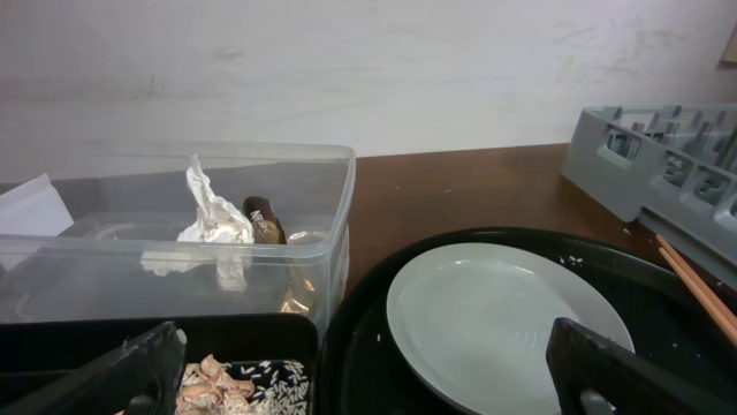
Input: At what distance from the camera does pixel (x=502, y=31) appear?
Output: 58.6 cm
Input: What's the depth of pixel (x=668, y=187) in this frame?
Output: 40.8 cm
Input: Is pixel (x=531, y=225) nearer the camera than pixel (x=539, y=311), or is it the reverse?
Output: pixel (x=539, y=311)
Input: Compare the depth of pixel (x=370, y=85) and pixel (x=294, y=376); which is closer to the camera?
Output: pixel (x=294, y=376)
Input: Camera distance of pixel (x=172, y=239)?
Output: 41.6 cm
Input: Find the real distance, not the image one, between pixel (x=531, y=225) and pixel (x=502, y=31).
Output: 32.4 cm
